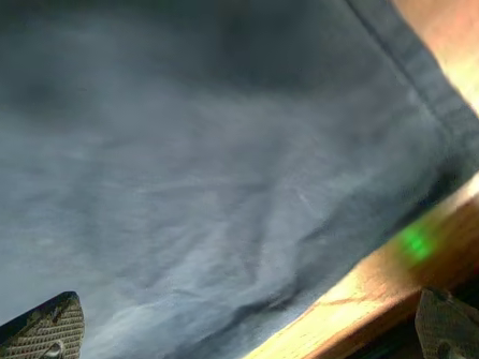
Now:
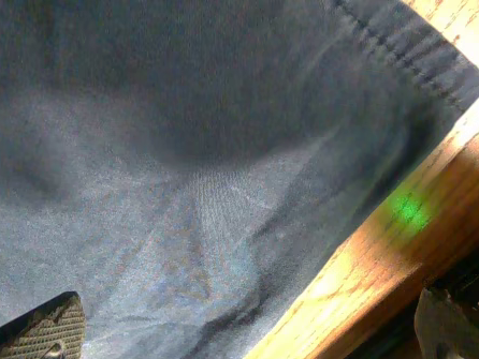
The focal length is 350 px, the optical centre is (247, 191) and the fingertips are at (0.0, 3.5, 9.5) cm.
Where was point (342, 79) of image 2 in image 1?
[399, 131]
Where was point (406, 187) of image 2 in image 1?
[421, 222]
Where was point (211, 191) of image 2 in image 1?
[284, 197]
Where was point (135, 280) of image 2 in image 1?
[195, 259]
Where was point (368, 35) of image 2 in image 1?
[422, 101]
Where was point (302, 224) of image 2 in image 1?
[341, 235]
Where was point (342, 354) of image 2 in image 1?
[340, 355]
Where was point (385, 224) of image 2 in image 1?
[397, 250]
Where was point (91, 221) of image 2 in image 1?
[175, 204]
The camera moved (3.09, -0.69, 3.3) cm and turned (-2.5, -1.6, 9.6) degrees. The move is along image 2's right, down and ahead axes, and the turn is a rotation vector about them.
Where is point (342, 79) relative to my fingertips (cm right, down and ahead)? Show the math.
In image 1: (399, 131)
Lens distortion: small
With the camera's turn undone = (399, 131) rotated by (2.5, 1.6, -9.6) degrees = (399, 88)
Shift in x = 399 − 342 = 57 px
Pixels from centre = 399 − 247 = 152 px
Depth = (focal length × move right − pixels from centre × move ahead) / shift = (350 × 3.09 − 152 × 3.3) / 57 = (1081.5 − 501.6) / 57 = 579.9 / 57 = 10.2 cm
Right of the camera = (x − centre x) × depth / focal length = (342 − 247) × 10.2 / 350 = 2.8 cm
Down from the camera = (y − centre y) × depth / focal length = (79 − 191) × 10.2 / 350 = -3.3 cm
From the fingertips = (right, down, depth) − fingertips = (2.8, -3.3, 10.2) − (0.0, 3.5, 9.5) = (2.8, -6.8, 0.7) cm
Would closing now pinch that exact spot? no
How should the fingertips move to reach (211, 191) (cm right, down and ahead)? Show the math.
In image 1: (284, 197)
Lens distortion: small
With the camera's turn undone = (284, 197) rotated by (2.5, 1.6, -9.6) degrees = (293, 175)
Shift in x = 293 − 211 = 82 px
Pixels from centre = 293 − 247 = 46 px
Depth = (focal length × move right − pixels from centre × move ahead) / shift = (350 × 3.09 − 46 × 3.3) / 82 = (1081.5 − 151.8) / 82 = 929.7 / 82 = 11.3 cm
Right of the camera = (x − centre x) × depth / focal length = (211 − 247) × 11.3 / 350 = -1.2 cm
Down from the camera = (y − centre y) × depth / focal length = (191 − 191) × 11.3 / 350 = 0.0 cm
From the fingertips = (right, down, depth) − fingertips = (-1.2, 0.0, 11.3) − (0.0, 3.5, 9.5) = (-1.2, -3.5, 1.8) cm
Would closing now pinch that exact spot? no
